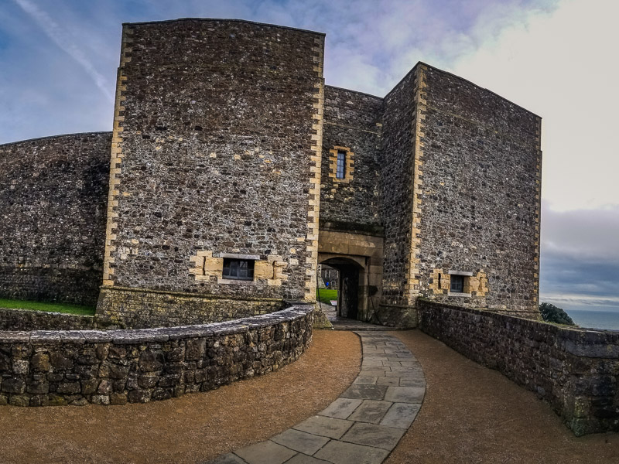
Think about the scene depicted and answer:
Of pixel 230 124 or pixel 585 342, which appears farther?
pixel 230 124

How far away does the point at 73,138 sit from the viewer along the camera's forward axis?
1783cm

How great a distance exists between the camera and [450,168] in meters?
14.4

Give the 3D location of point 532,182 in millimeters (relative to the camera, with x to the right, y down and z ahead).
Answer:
(9094, -2033, 16578)

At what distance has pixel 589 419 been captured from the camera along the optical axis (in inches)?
182

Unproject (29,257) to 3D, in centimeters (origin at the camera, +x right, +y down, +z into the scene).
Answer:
(-1186, 106, 1720)

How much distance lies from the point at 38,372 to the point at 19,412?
0.41 m

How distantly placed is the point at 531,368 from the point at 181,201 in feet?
31.8

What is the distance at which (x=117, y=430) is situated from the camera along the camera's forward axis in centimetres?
425

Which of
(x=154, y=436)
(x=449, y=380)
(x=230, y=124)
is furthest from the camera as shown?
(x=230, y=124)

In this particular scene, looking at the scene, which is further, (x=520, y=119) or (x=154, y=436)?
(x=520, y=119)

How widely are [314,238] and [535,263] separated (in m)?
9.88

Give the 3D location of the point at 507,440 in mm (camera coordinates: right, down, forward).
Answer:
(2200, 2320, 4527)

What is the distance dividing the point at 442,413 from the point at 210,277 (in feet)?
26.4

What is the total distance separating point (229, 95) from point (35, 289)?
470 inches

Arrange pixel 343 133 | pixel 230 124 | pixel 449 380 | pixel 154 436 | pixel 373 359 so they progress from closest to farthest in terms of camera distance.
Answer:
1. pixel 154 436
2. pixel 449 380
3. pixel 373 359
4. pixel 230 124
5. pixel 343 133

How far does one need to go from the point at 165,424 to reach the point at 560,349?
15.9 ft

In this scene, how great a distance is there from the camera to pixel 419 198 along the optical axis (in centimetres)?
1361

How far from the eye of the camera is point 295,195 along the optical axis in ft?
40.4

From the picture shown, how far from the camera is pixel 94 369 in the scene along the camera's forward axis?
4.68 meters

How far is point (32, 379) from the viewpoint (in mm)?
4469

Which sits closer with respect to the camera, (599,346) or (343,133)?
(599,346)

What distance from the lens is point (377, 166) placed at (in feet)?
52.4
